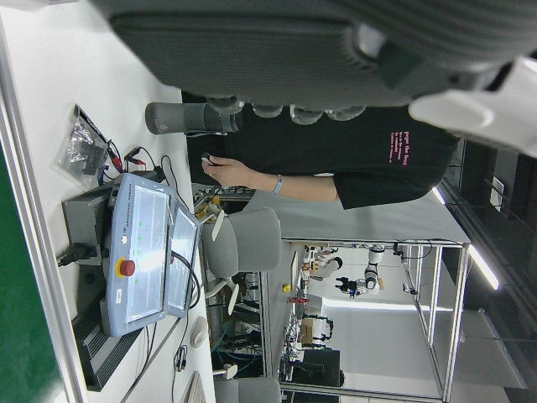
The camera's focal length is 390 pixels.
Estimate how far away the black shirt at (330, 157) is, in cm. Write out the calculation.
Actual size: about 61.0 cm
Opposite edges: (233, 158), (451, 157)
Size in pixels = sqrt((451 - 233)^2 + (158 - 157)^2) = 218 px
Distance from the camera = focal length * actual size / size in pixels = 390 * 61.0 / 218 = 109.1 cm
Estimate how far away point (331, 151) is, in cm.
107.7
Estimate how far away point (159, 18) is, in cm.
7.7
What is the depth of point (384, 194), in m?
1.126
